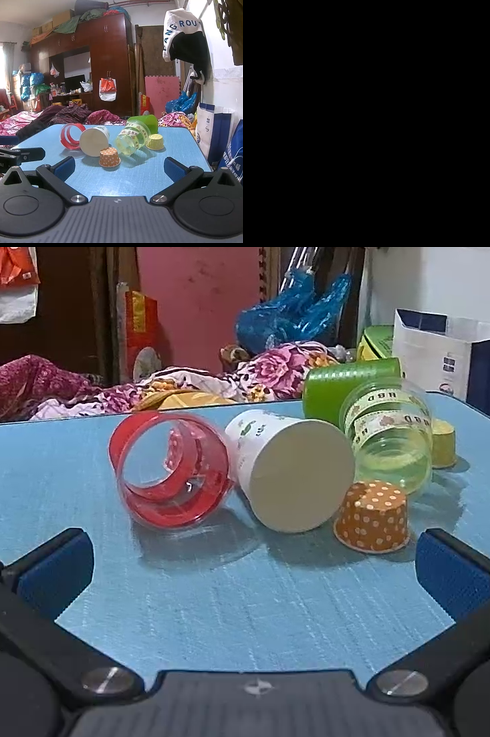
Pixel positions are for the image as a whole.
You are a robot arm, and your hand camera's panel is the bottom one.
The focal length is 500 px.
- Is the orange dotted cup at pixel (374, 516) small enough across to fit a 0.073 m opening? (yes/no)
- yes
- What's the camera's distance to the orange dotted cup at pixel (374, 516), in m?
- 0.286 m
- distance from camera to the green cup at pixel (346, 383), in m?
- 0.422 m
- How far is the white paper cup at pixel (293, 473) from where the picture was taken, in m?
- 0.296 m
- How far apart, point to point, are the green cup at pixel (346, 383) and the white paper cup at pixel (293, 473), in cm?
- 15.1 cm
